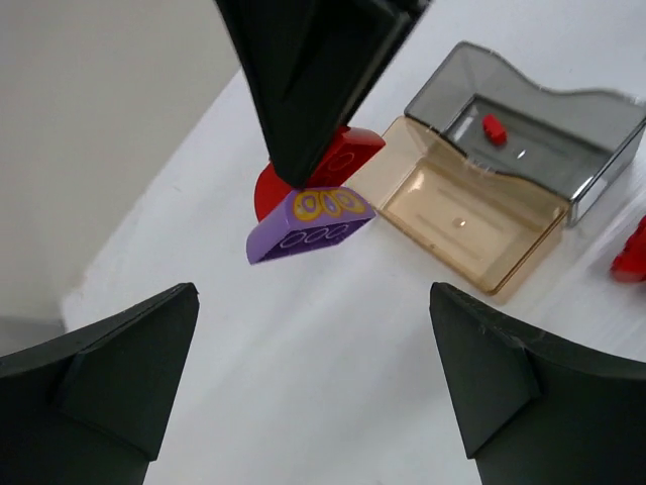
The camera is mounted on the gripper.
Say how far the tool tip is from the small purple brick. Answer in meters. 0.031 m.
